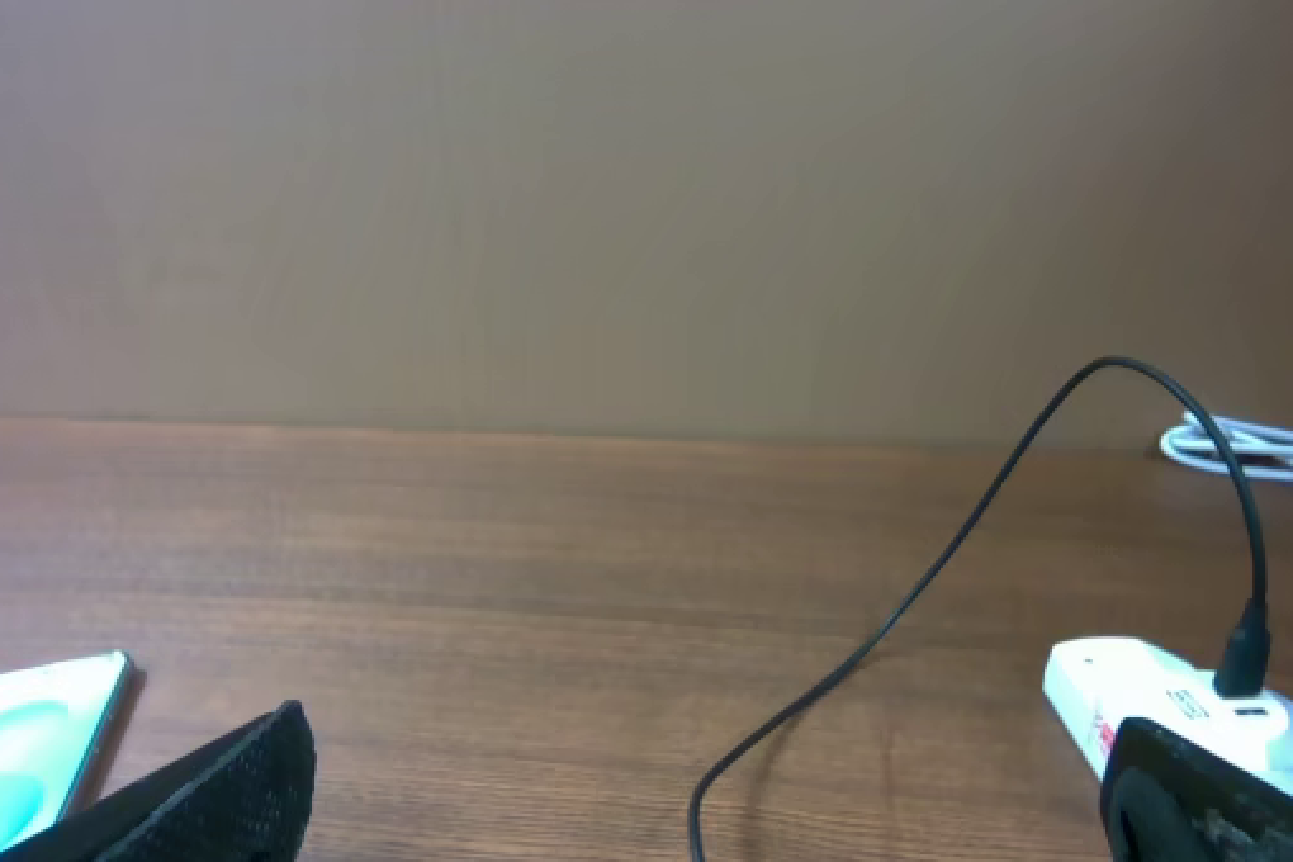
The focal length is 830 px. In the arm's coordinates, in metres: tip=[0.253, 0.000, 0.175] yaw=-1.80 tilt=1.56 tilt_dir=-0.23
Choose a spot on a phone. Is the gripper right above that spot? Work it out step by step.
Phone: pixel (3, 759)
Where the gripper would land: below the picture
Offset right in the picture ≈ -0.284 m
Offset up in the picture ≈ 0.172 m
Picture right, in the arm's axes = (cos(yaw), sin(yaw)) = (cos(-1.80), sin(-1.80)) = (-0.227, -0.974)
Picture up, in the arm's axes = (-sin(yaw), cos(yaw)) = (0.974, -0.227)
Move = offset right × picture right + offset up × picture up = -0.284 × (-0.227, -0.974) + 0.172 × (0.974, -0.227) = (0.232, 0.238) m
Goal = tip + move = (0.253, 0.000) + (0.232, 0.238) = (0.485, 0.238) m
Distance to move = √(0.232² + 0.238²) = 0.332 m
Lined up (within 0.02 m)? 0.332 ≥ 0.02, so no
